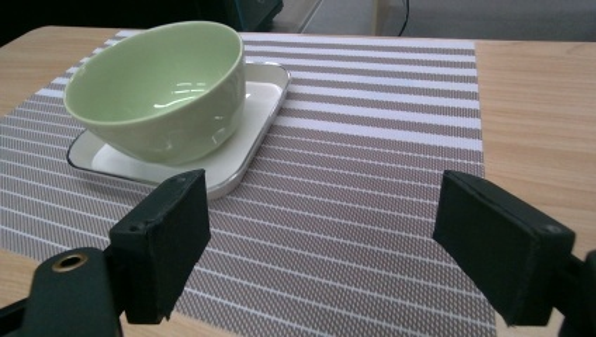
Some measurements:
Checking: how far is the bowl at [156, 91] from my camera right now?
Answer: Roughly 26.9 centimeters.
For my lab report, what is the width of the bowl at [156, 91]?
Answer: Just about 11.8 centimeters.
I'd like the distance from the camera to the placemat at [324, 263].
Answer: I'd estimate 17.1 centimeters.
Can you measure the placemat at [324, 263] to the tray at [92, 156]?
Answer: About 20.8 centimeters apart.
